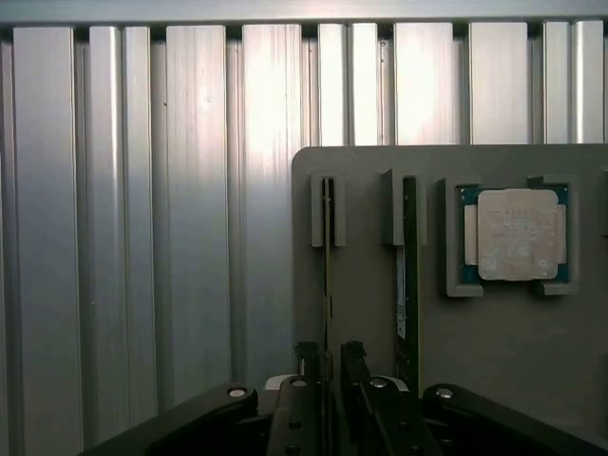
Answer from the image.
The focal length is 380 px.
How far from the camera would you say the grey holder seen at [361, 286] is in millimeters?
Answer: The depth is 187 mm.
How far from the camera would you say the ram seen at [328, 247] is in millimeters?
Answer: The depth is 165 mm.
How far from the camera would you say the square silver processor seen at [517, 235] is in millimeters?
Answer: The depth is 174 mm.
How far from the camera would you say the spot at pixel [235, 208] is in millimeters?
Answer: The depth is 197 mm.
How far from the camera would you say the spot at pixel [541, 69] is in millimeters?
Answer: The depth is 196 mm.
How far from the camera would you say the spot at pixel [589, 216] is in millimeters?
Answer: The depth is 188 mm.
Need depth of the spot at pixel [391, 231] from the camera. Give it in millimeters.
Answer: The spot at pixel [391, 231] sits about 169 mm away.
Distance of the spot at pixel [86, 136] from the lens in millimeters?
Answer: 197 mm or so.
